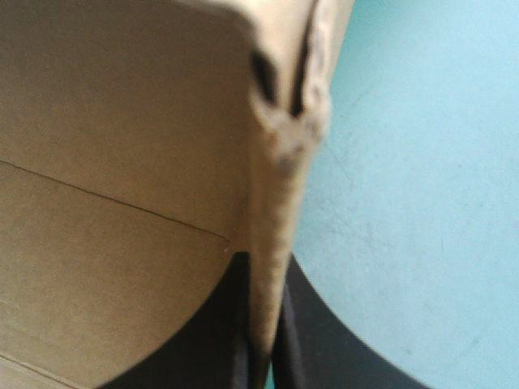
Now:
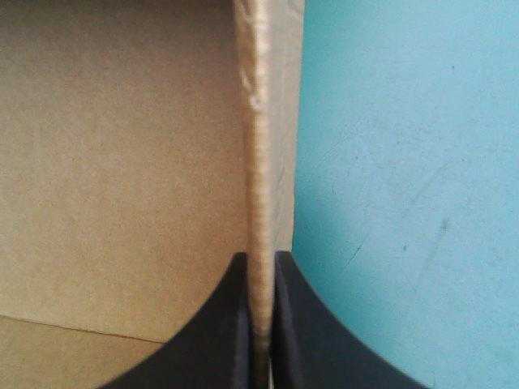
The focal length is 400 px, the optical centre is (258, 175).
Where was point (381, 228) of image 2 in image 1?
[509, 312]
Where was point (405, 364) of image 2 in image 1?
out of view
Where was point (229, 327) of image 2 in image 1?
on the gripper
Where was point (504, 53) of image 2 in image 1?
out of view
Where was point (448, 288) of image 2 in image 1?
out of view
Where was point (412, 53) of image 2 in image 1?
out of view
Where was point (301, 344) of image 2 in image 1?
on the gripper
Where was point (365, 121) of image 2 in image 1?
[493, 150]
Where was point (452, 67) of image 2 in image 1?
out of view
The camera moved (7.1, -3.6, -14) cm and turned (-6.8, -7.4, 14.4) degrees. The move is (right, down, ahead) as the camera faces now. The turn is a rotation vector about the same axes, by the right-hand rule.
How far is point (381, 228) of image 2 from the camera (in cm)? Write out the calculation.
In image 1: (509, 312)
Lens distortion: small
With the camera's turn undone = (509, 312) rotated by (6.8, 7.4, -14.4) degrees = (603, 195)
Disparity in x = 603 - 381 = 222 px
Pixels from centre = 603 - 258 = 345 px
Depth = (focal length * move right - pixels from centre * move ahead) / disparity = (400 * 7.1 - 345 * (-14)) / 222 = (2840 - (-4830)) / 222 = 7670 / 222 = 34.5 cm
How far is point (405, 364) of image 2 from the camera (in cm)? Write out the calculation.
In image 1: out of view, so can't triangulate
Estimated depth ~ 31.9 cm
